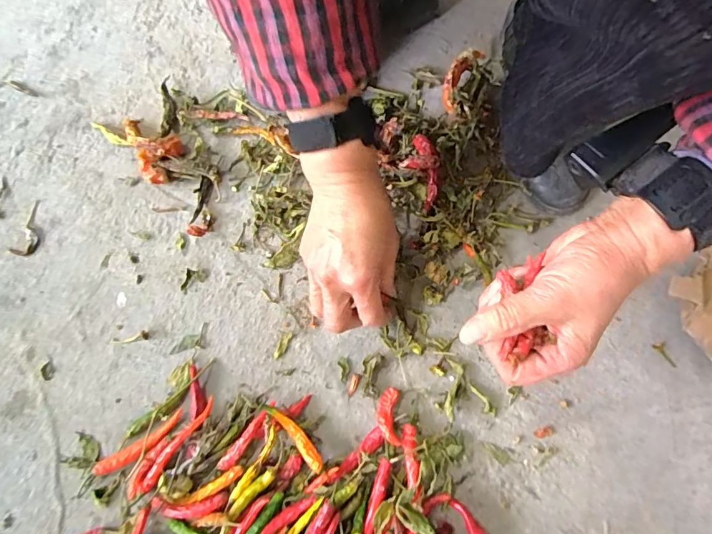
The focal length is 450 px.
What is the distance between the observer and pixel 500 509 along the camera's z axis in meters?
0.371

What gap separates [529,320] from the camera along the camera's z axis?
275mm

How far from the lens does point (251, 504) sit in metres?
0.377

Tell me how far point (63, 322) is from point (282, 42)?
34.5cm

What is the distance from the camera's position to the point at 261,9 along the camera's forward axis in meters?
0.274

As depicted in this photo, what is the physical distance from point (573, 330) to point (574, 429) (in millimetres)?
164

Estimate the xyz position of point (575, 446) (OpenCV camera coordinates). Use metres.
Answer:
(0.194, 0.158, 0.381)

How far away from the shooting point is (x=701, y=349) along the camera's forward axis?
0.374 meters

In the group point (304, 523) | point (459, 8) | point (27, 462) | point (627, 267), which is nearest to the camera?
point (627, 267)

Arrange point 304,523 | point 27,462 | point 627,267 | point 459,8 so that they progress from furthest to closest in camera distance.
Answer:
1. point 459,8
2. point 27,462
3. point 304,523
4. point 627,267

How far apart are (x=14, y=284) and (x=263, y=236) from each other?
244 millimetres

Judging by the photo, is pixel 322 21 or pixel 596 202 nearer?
pixel 322 21

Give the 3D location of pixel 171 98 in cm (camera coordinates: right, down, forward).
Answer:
(-19.9, -18.3, 51.0)

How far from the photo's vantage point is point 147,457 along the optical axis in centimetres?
39.7

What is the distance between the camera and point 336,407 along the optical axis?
0.408 m

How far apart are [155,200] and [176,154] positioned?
5.3 centimetres

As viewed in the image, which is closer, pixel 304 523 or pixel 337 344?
pixel 304 523

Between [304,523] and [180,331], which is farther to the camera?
[180,331]

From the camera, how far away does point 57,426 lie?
42.3 centimetres

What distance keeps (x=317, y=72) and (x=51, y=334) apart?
1.171 ft

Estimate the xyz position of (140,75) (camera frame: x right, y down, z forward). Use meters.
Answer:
(-0.243, -0.218, 0.536)

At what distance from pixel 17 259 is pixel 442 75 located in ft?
1.567

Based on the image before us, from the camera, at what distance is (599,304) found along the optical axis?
26.2 centimetres
